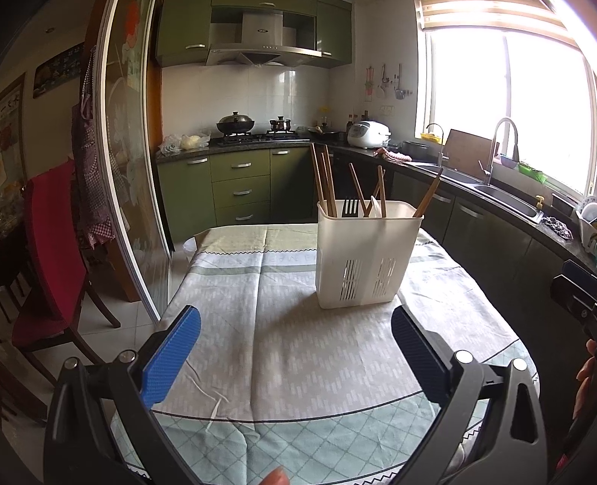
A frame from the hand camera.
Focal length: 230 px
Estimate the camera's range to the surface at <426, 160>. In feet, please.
4.6
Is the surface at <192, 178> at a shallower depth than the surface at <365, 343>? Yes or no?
No
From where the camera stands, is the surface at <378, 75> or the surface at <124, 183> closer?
surface at <124, 183>
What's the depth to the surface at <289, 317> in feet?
1.1
